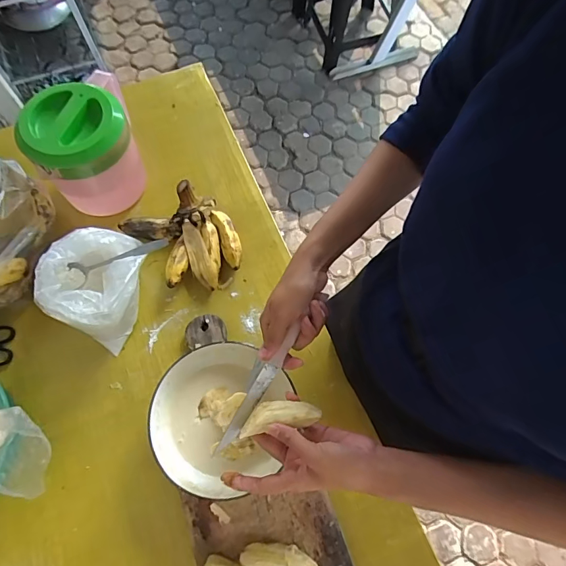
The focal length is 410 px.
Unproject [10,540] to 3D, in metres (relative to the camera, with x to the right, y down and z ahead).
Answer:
(-0.327, 0.310, 0.493)

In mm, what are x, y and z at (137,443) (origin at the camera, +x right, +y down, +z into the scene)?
(-191, 211, 538)

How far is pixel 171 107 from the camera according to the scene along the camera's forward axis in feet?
2.389

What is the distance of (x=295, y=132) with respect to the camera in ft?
5.444

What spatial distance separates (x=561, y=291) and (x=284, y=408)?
25.9 centimetres

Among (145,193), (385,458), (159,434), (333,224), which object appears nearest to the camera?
(385,458)

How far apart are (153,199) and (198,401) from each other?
1.108ft

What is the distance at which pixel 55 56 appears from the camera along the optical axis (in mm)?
1737

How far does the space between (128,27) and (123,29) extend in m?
0.025

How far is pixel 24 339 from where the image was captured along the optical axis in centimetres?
58.9

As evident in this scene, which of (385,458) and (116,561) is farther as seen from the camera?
(116,561)

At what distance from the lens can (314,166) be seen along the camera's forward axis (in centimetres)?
160.5

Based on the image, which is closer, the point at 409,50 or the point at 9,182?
the point at 9,182

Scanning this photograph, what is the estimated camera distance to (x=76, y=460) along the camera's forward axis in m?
0.530

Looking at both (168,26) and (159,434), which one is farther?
(168,26)

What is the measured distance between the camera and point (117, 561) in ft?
1.609

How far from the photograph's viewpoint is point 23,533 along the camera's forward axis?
0.496 meters

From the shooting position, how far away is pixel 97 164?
0.538 meters

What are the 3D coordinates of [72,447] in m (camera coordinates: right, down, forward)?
(-0.275, 0.215, 0.536)

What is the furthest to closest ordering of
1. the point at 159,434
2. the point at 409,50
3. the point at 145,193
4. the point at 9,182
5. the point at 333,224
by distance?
the point at 409,50
the point at 145,193
the point at 9,182
the point at 159,434
the point at 333,224

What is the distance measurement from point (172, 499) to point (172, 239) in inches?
14.02

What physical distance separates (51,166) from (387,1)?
6.609ft

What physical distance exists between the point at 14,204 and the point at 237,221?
29.8cm
